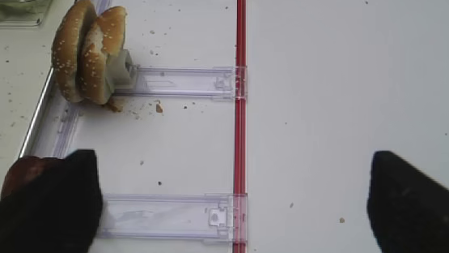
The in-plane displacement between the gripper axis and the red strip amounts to 0 centimeters right and 15 centimeters down.
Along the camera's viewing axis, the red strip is 34 centimeters out.
